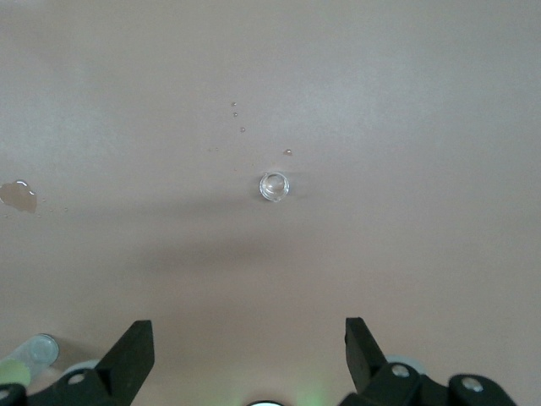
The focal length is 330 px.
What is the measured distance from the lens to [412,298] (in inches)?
26.16

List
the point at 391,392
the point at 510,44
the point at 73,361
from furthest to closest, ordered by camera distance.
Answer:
the point at 73,361 → the point at 510,44 → the point at 391,392

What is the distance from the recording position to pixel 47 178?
64.9 centimetres

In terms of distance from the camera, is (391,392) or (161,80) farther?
(161,80)

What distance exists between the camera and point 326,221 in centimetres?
64.3

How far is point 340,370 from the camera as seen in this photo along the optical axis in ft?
2.291

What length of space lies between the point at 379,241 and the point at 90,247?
588mm

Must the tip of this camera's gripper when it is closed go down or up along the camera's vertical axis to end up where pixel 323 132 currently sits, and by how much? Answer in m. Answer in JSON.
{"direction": "up", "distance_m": 0.194}

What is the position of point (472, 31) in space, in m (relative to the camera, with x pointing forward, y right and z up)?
(0.574, 0.355, 0.306)

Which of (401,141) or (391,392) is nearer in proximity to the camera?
(391,392)

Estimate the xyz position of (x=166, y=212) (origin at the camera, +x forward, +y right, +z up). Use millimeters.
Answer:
(652, -212, -17)

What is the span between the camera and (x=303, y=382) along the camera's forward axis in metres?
0.707

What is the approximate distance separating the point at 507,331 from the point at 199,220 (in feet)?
2.205

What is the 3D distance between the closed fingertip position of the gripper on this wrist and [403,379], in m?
0.082

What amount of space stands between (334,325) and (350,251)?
0.163m

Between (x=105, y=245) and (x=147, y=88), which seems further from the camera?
(x=105, y=245)

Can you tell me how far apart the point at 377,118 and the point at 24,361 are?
0.826 meters

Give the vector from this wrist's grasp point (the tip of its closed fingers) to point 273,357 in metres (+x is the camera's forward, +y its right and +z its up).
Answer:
(0.535, 0.013, -0.269)

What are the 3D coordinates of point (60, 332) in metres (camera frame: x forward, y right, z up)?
(0.708, -0.464, -0.281)

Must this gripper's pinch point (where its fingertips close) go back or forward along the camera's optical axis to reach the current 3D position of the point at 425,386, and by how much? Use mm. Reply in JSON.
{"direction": "back", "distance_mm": 63}

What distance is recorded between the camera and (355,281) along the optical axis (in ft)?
2.173

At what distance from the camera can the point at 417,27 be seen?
0.576m

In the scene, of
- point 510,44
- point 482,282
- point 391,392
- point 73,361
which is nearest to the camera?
point 391,392

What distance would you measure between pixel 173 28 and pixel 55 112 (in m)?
0.281

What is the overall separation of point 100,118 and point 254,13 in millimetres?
351

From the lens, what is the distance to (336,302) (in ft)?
2.204

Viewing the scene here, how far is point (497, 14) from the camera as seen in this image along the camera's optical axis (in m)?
0.569
